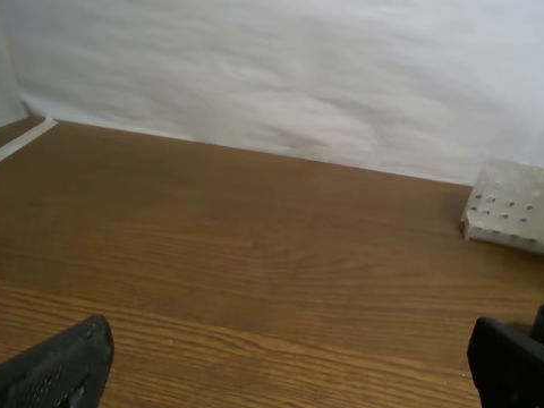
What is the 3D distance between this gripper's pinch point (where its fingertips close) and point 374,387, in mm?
216

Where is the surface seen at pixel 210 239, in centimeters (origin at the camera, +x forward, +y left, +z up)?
(41.4, 6.8, -4.0)

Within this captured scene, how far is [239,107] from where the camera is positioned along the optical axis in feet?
2.017

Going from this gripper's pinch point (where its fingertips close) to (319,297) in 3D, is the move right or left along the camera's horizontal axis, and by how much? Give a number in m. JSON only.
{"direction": "right", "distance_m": 0.041}

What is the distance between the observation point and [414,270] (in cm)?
39.6

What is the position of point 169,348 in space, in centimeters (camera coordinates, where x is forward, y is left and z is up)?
(29.1, 8.0, -11.4)

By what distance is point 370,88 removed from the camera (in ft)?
1.838

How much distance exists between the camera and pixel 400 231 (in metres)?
0.459

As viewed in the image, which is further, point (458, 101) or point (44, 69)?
point (44, 69)

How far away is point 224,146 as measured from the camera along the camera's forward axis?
2.118 ft

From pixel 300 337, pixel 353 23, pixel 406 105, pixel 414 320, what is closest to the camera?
pixel 300 337

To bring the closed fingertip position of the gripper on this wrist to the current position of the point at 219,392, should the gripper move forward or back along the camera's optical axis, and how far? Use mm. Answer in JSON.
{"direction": "forward", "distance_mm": 165}

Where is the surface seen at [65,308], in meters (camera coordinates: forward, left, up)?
(0.317, 0.174, -0.089)

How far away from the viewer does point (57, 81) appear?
662 mm

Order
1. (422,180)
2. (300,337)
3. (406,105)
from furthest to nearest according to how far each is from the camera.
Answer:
1. (422,180)
2. (406,105)
3. (300,337)

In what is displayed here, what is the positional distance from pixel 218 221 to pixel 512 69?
47.0 centimetres

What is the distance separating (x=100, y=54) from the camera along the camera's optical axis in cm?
62.2

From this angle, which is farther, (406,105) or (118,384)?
(406,105)

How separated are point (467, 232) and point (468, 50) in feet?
0.867

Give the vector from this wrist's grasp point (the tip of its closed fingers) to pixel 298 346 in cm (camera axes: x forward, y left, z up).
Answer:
(20.4, -1.7, -8.1)

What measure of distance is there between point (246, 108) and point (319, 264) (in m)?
0.328

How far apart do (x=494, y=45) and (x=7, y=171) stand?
2.284ft

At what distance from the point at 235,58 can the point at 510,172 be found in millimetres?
424

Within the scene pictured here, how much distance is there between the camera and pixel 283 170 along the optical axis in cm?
58.3

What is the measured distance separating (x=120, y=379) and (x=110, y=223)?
204 mm

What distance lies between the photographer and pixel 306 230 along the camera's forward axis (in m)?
0.445

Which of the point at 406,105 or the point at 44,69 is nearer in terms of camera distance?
the point at 406,105
